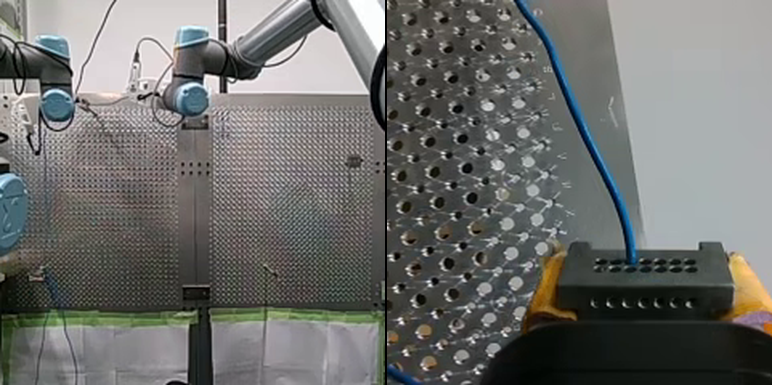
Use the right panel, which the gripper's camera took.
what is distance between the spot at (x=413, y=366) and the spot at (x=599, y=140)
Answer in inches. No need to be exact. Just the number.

7

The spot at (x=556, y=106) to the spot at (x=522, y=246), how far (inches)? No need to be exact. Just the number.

4

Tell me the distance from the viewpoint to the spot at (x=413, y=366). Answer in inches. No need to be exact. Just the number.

12

